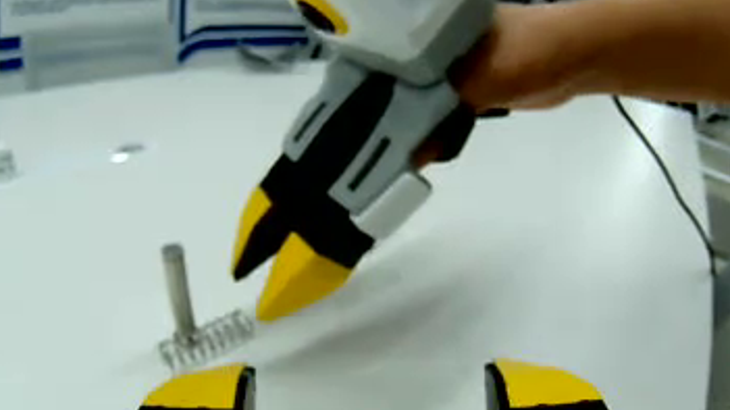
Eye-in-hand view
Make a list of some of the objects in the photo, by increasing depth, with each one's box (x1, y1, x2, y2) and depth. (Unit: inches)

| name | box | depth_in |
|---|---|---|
| metal rod | [162, 244, 198, 341] | 7.5 |
| metal spring | [158, 310, 256, 373] | 7.8 |
| gray mesh chair | [23, 23, 177, 89] | 34.2 |

